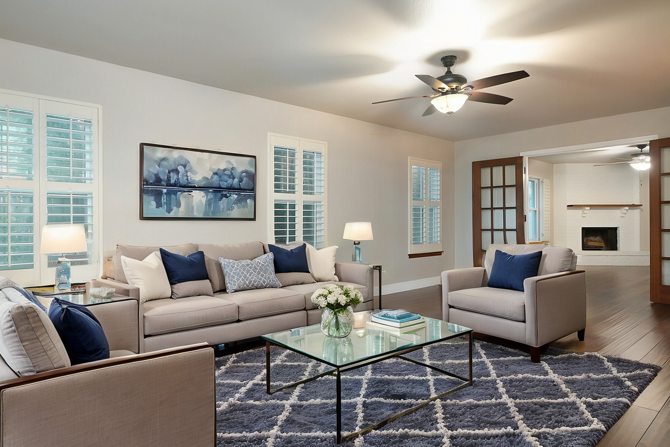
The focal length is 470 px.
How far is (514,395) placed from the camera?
116 inches

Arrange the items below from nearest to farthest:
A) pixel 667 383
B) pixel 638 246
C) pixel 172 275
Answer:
pixel 667 383
pixel 172 275
pixel 638 246

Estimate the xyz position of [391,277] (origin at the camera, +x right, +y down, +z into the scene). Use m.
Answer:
(0.79, 0.77, 6.81)

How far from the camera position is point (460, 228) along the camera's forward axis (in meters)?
8.06

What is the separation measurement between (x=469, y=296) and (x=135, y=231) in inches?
119

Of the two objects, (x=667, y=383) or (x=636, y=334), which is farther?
(x=636, y=334)

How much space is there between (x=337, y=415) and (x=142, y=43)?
10.1 ft

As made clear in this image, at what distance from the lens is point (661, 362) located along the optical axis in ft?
12.0

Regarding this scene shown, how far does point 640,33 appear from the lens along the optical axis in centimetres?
359

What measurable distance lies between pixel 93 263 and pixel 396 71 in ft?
10.5

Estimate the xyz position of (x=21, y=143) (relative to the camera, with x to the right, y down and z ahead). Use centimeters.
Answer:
(-248, -63, 356)

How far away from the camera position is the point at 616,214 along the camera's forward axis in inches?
446

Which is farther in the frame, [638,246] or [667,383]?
[638,246]

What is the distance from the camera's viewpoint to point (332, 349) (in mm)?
2689

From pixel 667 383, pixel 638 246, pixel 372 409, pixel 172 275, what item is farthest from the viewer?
pixel 638 246

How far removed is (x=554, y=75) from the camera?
15.1 feet

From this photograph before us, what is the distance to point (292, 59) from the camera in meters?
4.00

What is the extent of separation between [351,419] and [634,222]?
36.0 ft

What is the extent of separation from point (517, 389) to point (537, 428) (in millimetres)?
549

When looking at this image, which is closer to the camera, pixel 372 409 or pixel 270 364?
pixel 372 409

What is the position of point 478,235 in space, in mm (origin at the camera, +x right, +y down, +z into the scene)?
(2291, 198, 7775)

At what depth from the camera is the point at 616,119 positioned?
253 inches

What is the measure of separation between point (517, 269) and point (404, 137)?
11.2 ft
